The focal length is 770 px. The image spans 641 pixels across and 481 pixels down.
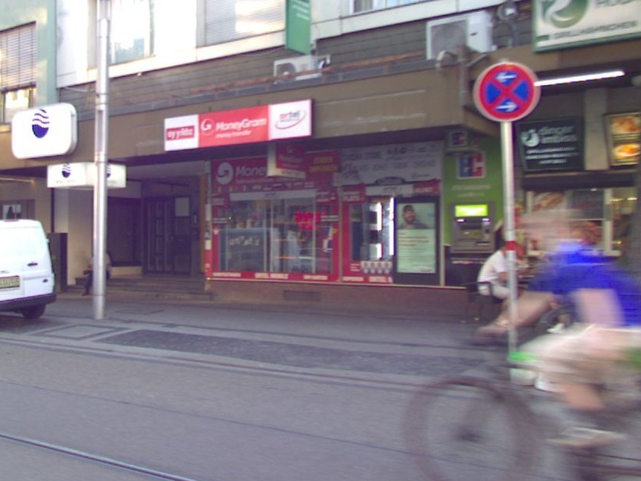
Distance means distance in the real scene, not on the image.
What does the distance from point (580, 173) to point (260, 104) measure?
16.4 feet

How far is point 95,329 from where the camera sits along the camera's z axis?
12407 millimetres

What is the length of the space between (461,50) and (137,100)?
7723 mm

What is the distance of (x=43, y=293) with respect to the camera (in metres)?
13.1

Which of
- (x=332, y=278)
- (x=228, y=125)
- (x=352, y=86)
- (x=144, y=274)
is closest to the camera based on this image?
(x=352, y=86)

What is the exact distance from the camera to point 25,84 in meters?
18.9

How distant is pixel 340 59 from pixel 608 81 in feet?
15.3

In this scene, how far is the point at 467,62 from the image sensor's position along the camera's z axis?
1096 centimetres

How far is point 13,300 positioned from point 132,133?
3771 mm

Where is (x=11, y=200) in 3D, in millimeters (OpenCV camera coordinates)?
(-8153, -1015, 19458)

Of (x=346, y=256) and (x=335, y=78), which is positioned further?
(x=346, y=256)

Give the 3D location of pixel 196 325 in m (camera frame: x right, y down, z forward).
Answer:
(-2.08, 1.40, 12.86)

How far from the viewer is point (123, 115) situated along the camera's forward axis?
46.3ft

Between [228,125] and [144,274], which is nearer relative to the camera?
[228,125]

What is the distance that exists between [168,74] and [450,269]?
7.51m

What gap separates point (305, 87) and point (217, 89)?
1822mm

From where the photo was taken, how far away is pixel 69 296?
17.7 m

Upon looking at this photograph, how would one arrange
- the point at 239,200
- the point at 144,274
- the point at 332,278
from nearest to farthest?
1. the point at 332,278
2. the point at 239,200
3. the point at 144,274

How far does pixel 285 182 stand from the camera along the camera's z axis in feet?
50.6

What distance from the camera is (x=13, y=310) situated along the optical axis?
40.4 feet

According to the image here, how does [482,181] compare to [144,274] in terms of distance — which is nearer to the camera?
[482,181]

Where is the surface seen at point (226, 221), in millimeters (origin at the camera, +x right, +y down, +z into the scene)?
(-1965, -383, 16123)

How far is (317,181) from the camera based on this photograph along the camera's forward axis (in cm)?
1506
